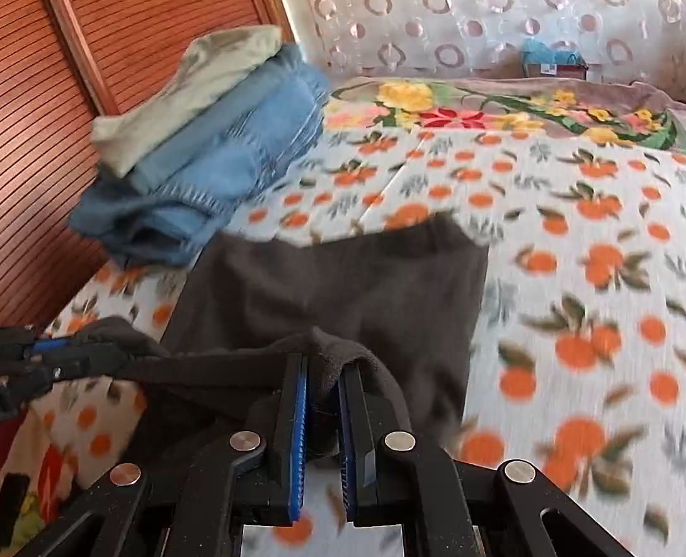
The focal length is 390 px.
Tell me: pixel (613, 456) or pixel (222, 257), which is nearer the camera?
pixel (613, 456)
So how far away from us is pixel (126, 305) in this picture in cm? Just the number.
32.2
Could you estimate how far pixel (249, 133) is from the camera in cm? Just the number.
34.9
